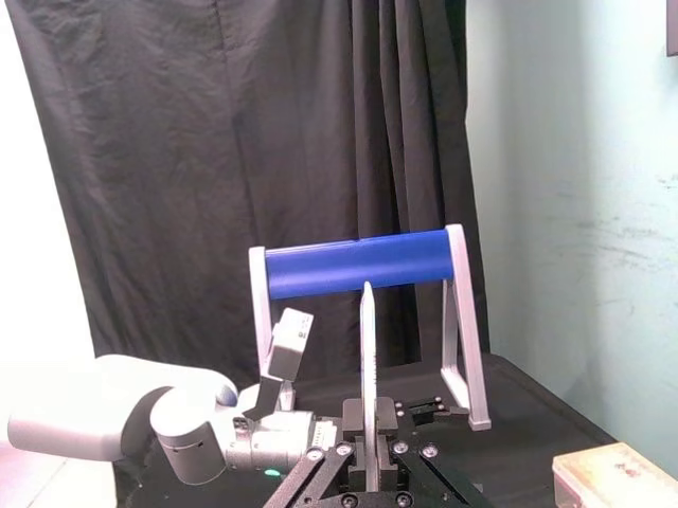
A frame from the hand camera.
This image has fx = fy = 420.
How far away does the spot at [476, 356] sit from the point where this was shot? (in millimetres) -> From the viewpoint of this photo, the spot at [476, 356] is 574 mm away.
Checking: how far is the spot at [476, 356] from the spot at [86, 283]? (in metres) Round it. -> Taking depth into account, the spot at [476, 356] and the spot at [86, 283] are 1.40 m apart.
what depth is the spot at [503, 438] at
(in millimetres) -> In this image, the depth of the spot at [503, 438] is roughly 549 mm.
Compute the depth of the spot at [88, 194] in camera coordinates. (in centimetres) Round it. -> Relative to the camera, the spot at [88, 194] sits at a depth of 140 cm.
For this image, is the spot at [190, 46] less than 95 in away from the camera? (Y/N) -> Y.
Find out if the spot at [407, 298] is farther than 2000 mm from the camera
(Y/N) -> N.
